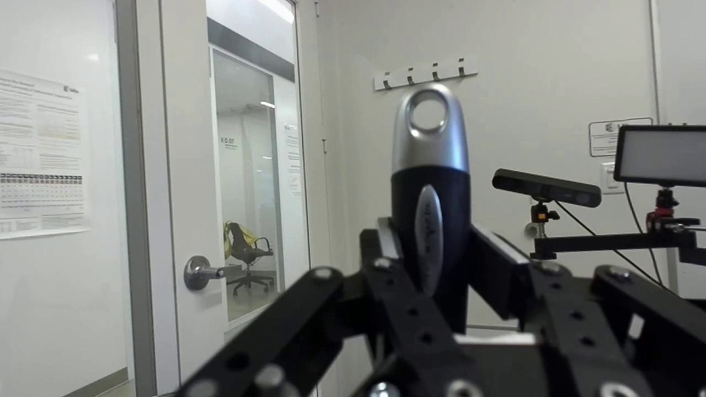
> How much distance separates the camera from the black ladle at (430, 215)?
~0.147 m
> Depth-wise, the spot at (78, 109) or the spot at (327, 110): which comes first?
the spot at (78, 109)
> Between the spot at (367, 239) and the black ladle at (430, 215), how far is it?
~0.025 m
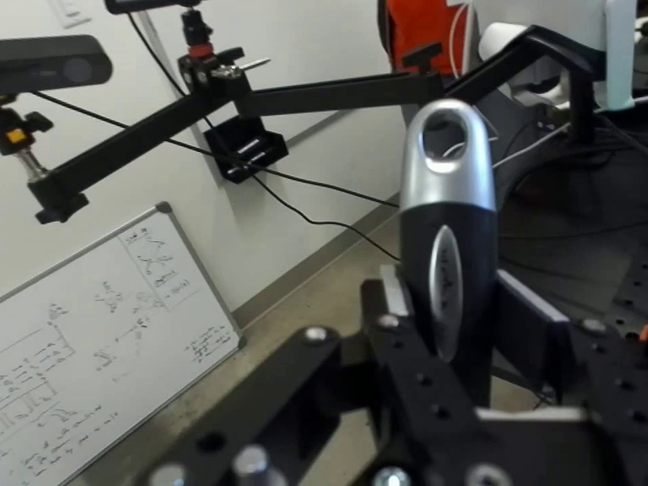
> How much distance separates the camera from the grey-tipped handle at (416, 250)?
~0.152 m
> Depth-wise, the spot at (218, 444) or the spot at (23, 159): which comes first?
the spot at (218, 444)
> Between the spot at (218, 444) and the grey-tipped handle at (416, 250), how far is it?
~0.086 m
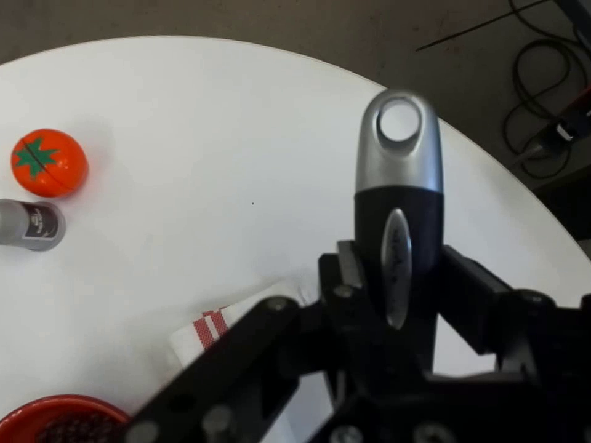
> How much distance separates the camera from the black ladle at (398, 203)?
~0.148 m
> Depth-wise, the spot at (518, 297) or the spot at (359, 250): which comes first?
the spot at (518, 297)
> Between the black ladle at (398, 203) and the spot at (206, 371), how far is it?
~0.083 m
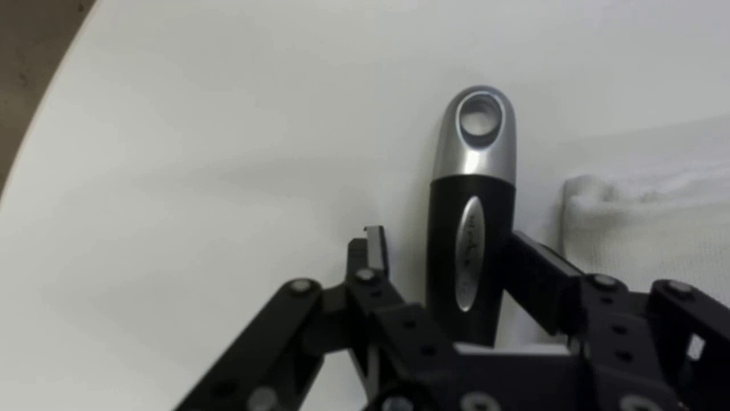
> How much distance separates the camera from the handle at (473, 187)?
~0.148 m
> Depth-wise, the spot at (439, 252) or the spot at (263, 204): which comes first?
the spot at (439, 252)
> Between the spot at (598, 290) and the spot at (429, 84), how far is it?
~0.097 m
